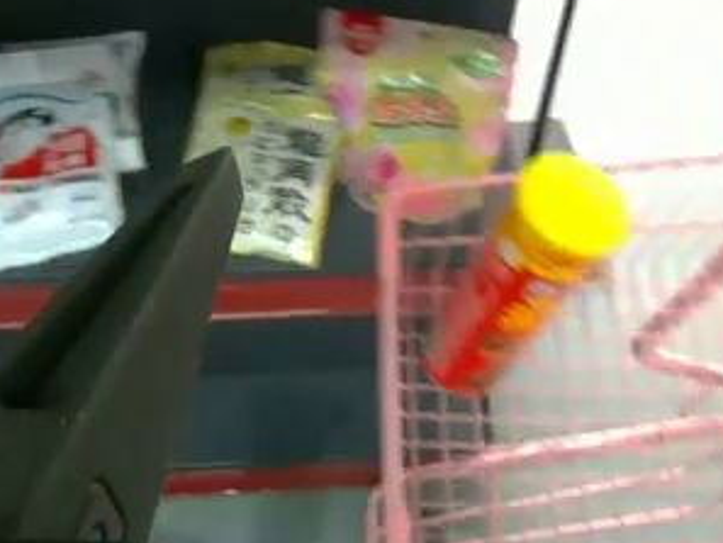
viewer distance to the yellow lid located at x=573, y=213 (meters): 0.446
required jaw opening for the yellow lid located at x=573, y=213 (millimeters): 66
